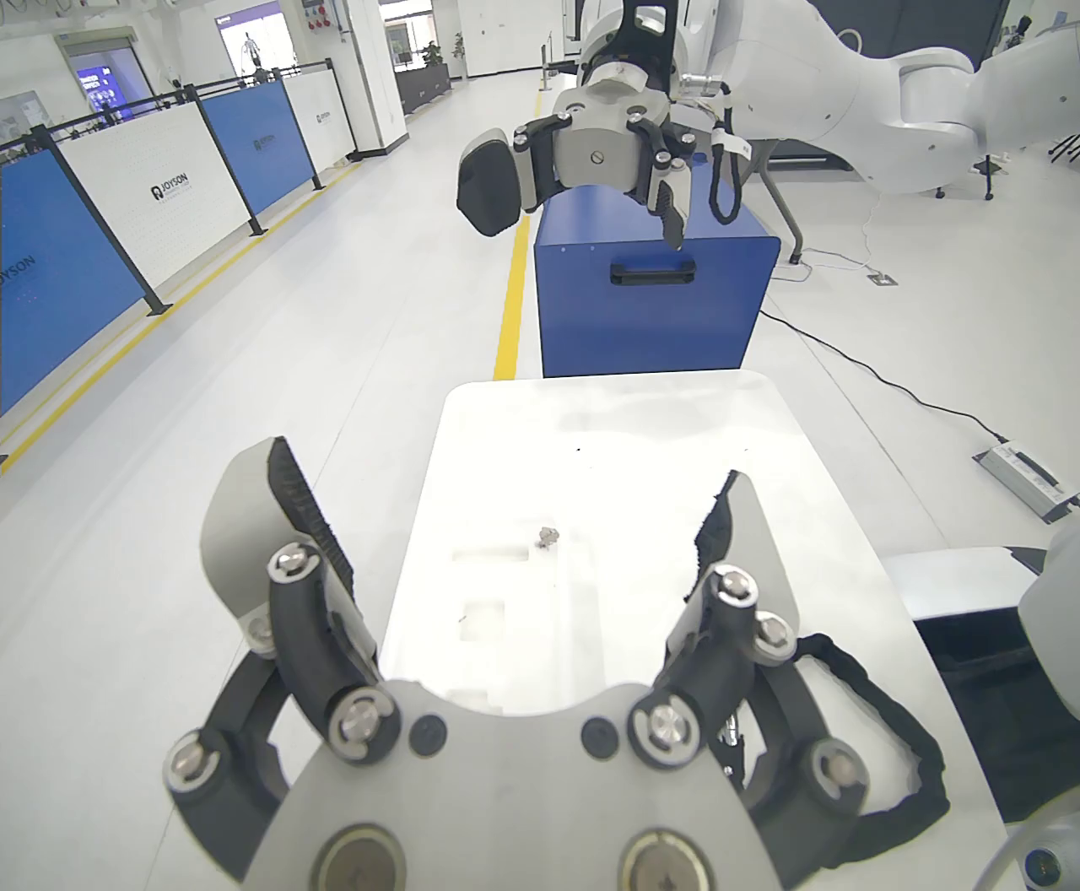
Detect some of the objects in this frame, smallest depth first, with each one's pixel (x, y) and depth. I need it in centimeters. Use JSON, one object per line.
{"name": "small gray metal part", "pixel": [656, 861], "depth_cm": 4.7}
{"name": "small gray metal part", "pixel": [366, 857], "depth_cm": 4.8}
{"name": "small gray metal part", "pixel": [669, 734], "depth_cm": 5.8}
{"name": "small gray metal part", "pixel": [358, 716], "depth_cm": 5.9}
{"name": "small gray metal part", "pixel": [835, 766], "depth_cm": 6.0}
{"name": "small gray metal part", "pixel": [188, 765], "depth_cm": 6.1}
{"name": "small gray metal part", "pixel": [775, 641], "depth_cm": 7.5}
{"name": "small gray metal part", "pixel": [735, 586], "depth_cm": 8.0}
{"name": "small gray metal part", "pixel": [291, 563], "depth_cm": 8.1}
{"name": "blue box", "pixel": [613, 297], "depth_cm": 72.9}
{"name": "white partition panel", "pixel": [159, 180], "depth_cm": 262.7}
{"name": "blue partition panel", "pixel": [256, 128], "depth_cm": 346.6}
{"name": "white partition panel", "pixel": [315, 99], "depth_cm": 428.9}

